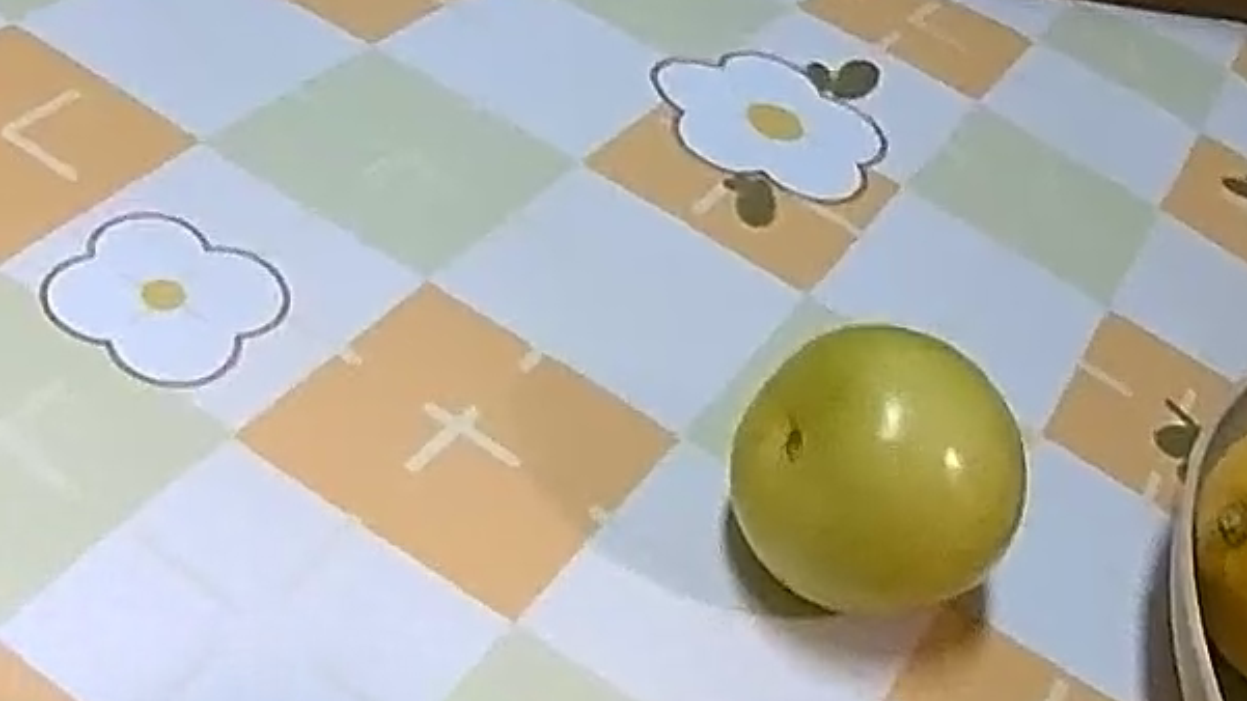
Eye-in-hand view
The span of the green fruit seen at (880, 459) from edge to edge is 4.6 centimeters.
